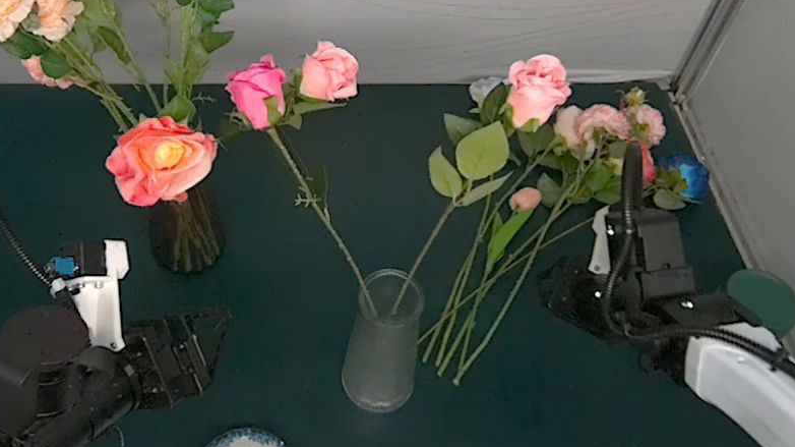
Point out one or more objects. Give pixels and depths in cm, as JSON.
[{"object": "clear ribbed glass vase", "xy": [381, 350], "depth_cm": 85.6}]
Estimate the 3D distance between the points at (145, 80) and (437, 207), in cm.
35.6
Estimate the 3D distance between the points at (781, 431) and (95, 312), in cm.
51.7
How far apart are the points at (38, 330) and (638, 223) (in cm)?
52.1
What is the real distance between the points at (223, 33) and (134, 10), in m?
0.105
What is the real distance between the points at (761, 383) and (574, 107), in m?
0.663
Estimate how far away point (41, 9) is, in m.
0.732
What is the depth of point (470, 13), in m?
1.225
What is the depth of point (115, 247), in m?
0.624
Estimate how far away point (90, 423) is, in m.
0.554
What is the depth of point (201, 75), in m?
0.856
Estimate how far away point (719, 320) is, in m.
0.614
